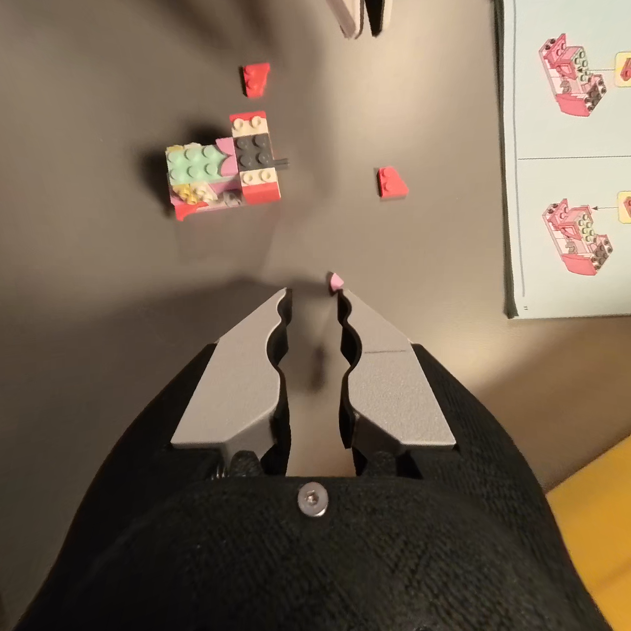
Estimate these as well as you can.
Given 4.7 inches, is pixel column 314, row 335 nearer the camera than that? no
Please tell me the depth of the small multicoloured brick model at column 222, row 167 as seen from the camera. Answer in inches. approximately 4.7 inches
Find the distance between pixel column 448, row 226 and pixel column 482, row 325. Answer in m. approximately 0.063 metres
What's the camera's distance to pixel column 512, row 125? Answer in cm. approximately 15.8 centimetres
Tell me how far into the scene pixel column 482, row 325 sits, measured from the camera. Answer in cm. approximately 16.0 centimetres
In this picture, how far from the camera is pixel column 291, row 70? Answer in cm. approximately 15.6 centimetres
